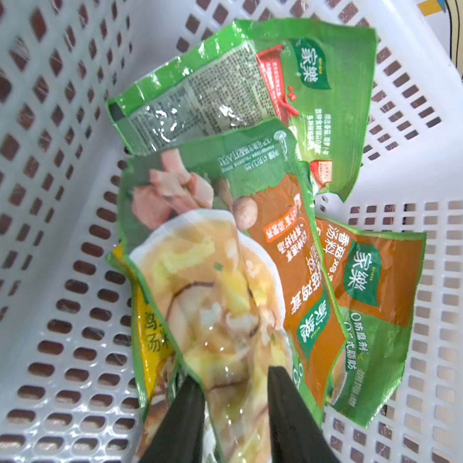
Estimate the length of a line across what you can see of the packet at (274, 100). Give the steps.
Actual size: about 13.3 cm
Edges: (142, 78), (368, 116)
Size in the image = sqrt((368 - 142)^2 + (116 - 78)^2) = 229 px
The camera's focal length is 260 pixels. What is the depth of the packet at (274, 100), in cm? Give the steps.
Depth = focal length * actual size / size in the image = 260 * 13.3 / 229 = 15.1 cm
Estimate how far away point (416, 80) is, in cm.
15.4
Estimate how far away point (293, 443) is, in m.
0.06
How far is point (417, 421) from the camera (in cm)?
15.5
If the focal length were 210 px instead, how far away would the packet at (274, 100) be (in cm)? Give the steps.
Depth = focal length * actual size / size in the image = 210 * 13.3 / 229 = 12.2 cm
